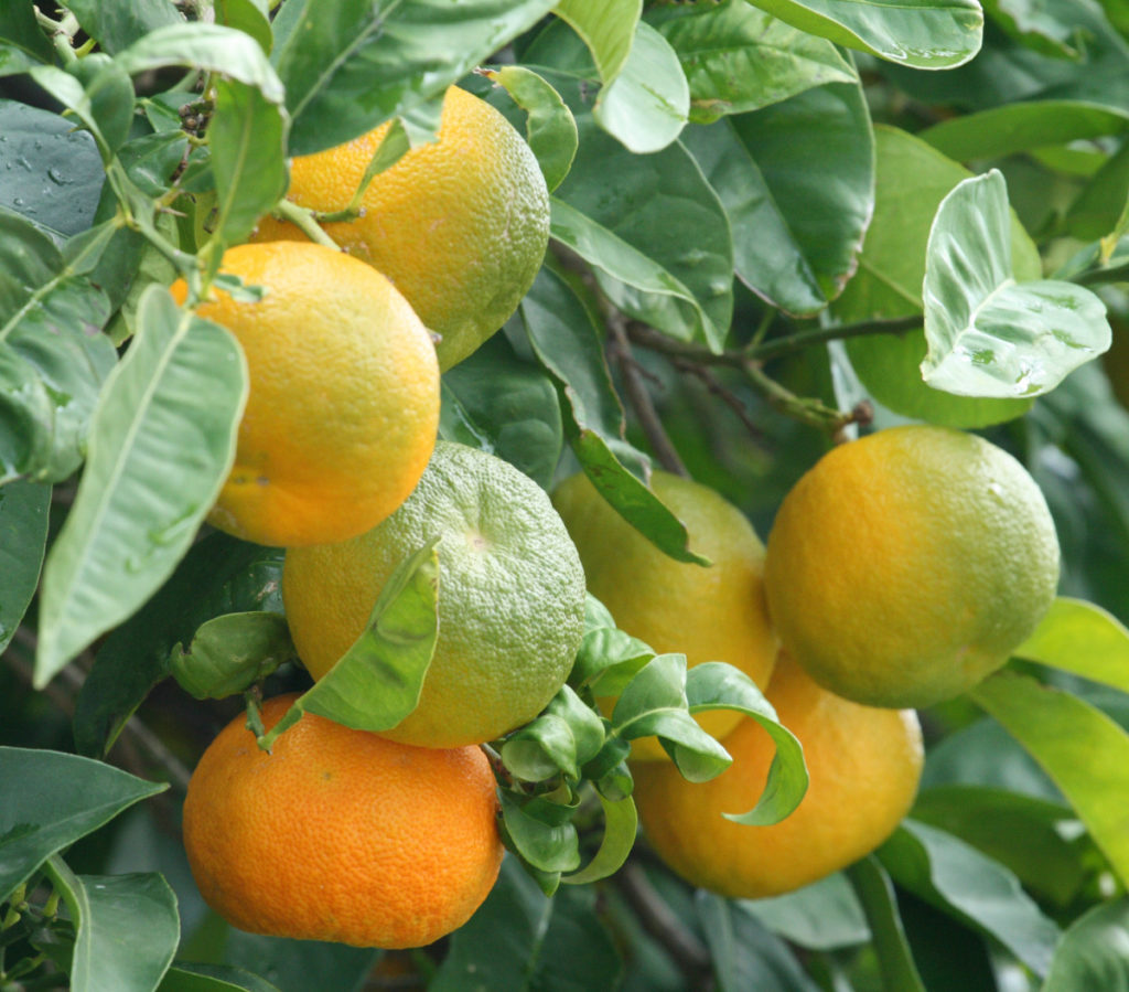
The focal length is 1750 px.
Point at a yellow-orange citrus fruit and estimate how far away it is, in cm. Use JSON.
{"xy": [340, 833], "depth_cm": 40.8}
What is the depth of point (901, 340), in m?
0.602
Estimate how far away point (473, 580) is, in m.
0.397
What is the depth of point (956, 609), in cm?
50.7
